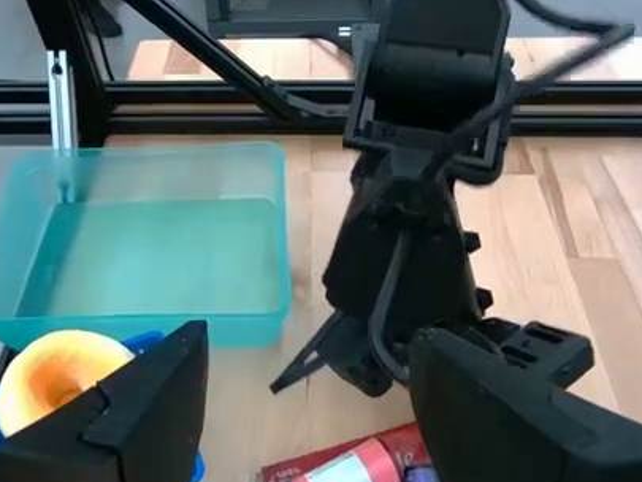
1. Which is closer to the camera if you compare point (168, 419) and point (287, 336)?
Point (168, 419).
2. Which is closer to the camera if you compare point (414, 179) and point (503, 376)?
Point (503, 376).
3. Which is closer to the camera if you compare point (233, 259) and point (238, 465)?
Point (238, 465).
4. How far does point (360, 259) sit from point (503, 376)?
0.175 m.
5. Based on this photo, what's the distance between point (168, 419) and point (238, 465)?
0.328 m.
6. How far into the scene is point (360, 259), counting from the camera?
0.255 m.
